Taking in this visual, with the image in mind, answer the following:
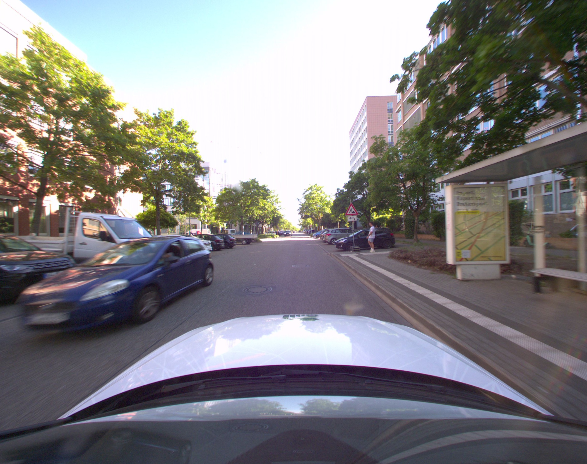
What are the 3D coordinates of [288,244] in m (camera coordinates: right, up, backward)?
(-1.03, -1.48, -24.55)

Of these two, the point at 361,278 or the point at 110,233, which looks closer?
the point at 361,278

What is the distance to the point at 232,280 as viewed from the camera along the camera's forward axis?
22.4 feet

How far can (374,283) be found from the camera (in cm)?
558

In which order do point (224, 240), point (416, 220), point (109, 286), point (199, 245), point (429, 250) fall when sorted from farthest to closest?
point (224, 240) > point (416, 220) > point (429, 250) > point (199, 245) > point (109, 286)

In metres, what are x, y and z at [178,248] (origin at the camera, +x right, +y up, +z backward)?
(-3.10, -0.45, -5.72)

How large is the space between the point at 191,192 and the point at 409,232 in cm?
2208

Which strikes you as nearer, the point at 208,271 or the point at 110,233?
the point at 208,271

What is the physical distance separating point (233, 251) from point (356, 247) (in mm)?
9703

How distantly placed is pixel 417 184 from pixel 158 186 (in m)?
22.8

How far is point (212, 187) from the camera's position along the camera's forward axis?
208ft

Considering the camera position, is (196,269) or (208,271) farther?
(208,271)

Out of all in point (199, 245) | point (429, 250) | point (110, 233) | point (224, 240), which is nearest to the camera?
point (199, 245)

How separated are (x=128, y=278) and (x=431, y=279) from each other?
21.5 feet

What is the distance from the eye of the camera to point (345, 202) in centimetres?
2938

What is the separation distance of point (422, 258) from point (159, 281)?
758 cm

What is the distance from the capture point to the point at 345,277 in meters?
7.18

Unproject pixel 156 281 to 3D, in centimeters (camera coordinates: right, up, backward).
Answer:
(-268, -94, -417)

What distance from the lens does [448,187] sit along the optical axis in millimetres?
5272

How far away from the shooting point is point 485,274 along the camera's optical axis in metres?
5.24

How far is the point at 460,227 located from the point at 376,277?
2356mm

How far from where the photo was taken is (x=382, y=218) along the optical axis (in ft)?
123

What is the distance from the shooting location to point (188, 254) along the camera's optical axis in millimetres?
5195
